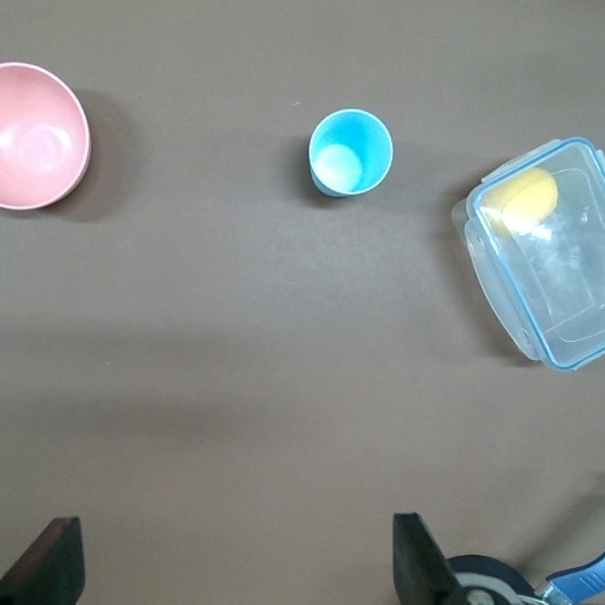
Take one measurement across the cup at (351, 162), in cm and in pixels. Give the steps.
Physical size ≈ 8.7 cm
Edge pixels: (351, 109), (351, 195)
Size in the image = 195 − 109 = 86 px
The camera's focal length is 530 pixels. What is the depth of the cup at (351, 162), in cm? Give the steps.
Depth = focal length × physical size / size in the image = 530 × 8.7 / 86 = 53.6 cm
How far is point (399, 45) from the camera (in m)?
0.548
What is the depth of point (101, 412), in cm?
57.3
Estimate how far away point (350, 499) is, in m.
0.591
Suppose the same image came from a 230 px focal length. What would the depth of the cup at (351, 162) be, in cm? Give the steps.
Depth = focal length × physical size / size in the image = 230 × 8.7 / 86 = 23.3 cm
